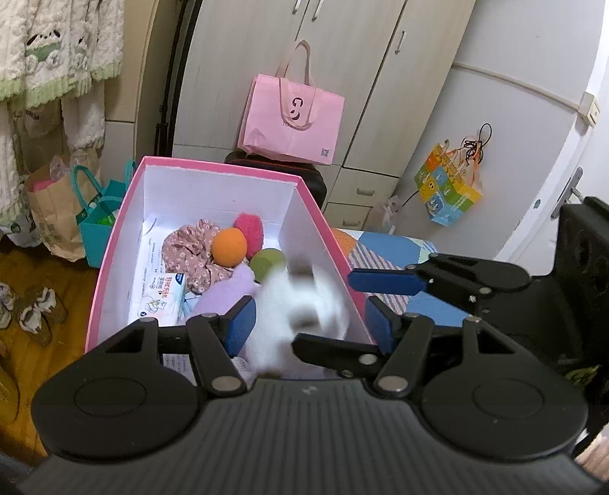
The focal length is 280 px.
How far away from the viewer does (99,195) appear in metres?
0.809

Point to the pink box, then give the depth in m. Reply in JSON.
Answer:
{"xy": [114, 244], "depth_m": 0.188}

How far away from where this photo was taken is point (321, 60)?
856 mm

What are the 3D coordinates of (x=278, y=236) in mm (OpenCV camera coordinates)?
(-42, 2, 411)

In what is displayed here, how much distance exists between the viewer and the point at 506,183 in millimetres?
779

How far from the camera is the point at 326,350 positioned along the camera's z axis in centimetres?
13.3

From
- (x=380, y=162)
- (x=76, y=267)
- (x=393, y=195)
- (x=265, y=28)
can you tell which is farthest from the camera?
(x=393, y=195)

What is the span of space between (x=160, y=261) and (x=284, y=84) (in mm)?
741

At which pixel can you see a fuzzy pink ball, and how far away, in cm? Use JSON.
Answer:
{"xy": [249, 232], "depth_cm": 34.2}

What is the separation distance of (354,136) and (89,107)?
3.413 feet

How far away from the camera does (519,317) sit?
118mm

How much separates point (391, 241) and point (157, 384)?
517 mm

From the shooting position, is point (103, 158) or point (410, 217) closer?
point (103, 158)

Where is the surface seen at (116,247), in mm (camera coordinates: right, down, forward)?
(-155, 10, 193)

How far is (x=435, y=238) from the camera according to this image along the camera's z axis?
1098 mm

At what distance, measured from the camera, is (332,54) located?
0.851m

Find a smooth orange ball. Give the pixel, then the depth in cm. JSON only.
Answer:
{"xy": [228, 248], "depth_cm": 29.8}

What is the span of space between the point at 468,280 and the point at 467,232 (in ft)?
2.996

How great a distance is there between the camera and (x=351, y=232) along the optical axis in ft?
1.667

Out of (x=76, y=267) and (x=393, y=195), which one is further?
(x=393, y=195)
